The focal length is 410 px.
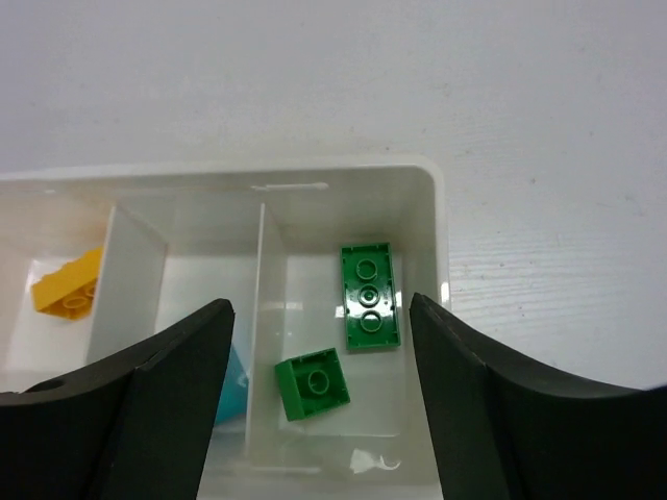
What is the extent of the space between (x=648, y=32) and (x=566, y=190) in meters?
0.147

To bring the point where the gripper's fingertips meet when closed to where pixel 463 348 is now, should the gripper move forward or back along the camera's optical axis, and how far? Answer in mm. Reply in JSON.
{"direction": "back", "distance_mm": 56}

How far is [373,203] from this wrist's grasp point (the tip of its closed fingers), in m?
0.089

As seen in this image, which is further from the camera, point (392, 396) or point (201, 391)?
point (392, 396)

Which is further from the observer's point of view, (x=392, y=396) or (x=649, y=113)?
(x=649, y=113)

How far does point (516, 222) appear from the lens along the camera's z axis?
0.887 feet

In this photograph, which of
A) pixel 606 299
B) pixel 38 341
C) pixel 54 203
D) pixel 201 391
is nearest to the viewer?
pixel 201 391

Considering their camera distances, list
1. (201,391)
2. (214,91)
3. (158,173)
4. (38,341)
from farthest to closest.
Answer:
(214,91) → (38,341) → (158,173) → (201,391)

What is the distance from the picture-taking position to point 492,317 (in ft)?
0.833

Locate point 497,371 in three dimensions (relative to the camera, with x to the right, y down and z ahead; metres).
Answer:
(0.031, 0.023, 0.079)

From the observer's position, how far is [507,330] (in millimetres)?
251

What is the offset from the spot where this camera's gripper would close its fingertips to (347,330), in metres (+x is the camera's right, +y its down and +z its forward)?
(0.012, 0.026, 0.093)

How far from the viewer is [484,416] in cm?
7.6

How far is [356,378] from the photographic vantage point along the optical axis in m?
0.248

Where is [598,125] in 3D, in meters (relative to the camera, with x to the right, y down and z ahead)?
(0.184, -0.089, 0.285)

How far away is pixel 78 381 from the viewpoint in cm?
7.7

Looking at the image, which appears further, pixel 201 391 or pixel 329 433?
pixel 329 433

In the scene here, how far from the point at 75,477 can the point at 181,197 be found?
17.0cm

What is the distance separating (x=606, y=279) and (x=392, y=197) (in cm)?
15.2

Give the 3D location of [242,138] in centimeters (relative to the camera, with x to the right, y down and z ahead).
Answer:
(-7.1, -8.7, 31.2)

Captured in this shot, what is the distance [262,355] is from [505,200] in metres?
0.187

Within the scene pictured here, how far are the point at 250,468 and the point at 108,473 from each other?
0.403 ft

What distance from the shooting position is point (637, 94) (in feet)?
0.947

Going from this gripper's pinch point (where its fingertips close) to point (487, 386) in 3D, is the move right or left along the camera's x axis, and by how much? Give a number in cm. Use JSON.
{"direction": "right", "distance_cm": 3.3}

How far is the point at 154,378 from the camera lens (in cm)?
8.6

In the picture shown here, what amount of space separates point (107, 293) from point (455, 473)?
0.200m

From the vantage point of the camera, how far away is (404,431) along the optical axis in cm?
23.9
